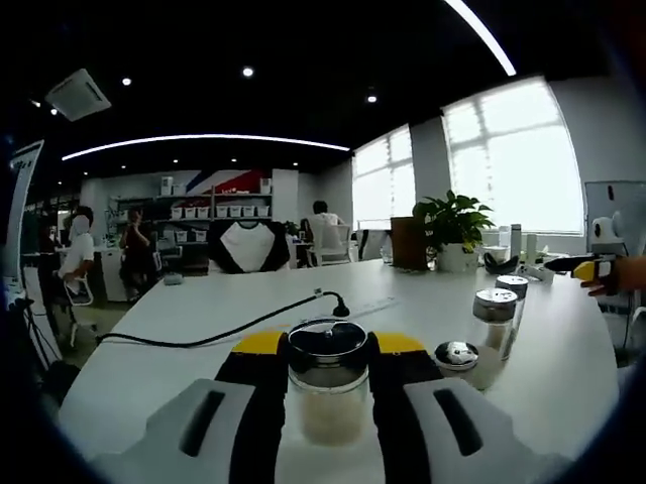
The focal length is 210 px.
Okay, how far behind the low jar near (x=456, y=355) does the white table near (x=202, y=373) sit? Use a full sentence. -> Relative to the camera, the white table near (x=202, y=373) is deeper than the low jar near (x=456, y=355) by 8 cm.
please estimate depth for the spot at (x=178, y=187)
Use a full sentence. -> The camera is separated from the spot at (x=178, y=187) by 393 cm.
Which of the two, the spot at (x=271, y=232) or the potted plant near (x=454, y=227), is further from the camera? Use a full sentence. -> Of the spot at (x=271, y=232) and the potted plant near (x=454, y=227), the more remote from the camera is the spot at (x=271, y=232).
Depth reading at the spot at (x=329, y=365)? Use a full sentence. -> The spot at (x=329, y=365) sits 9 cm from the camera.
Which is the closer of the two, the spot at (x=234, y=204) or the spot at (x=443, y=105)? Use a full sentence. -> The nearer to the camera, of the spot at (x=234, y=204) and the spot at (x=443, y=105), is the spot at (x=443, y=105).
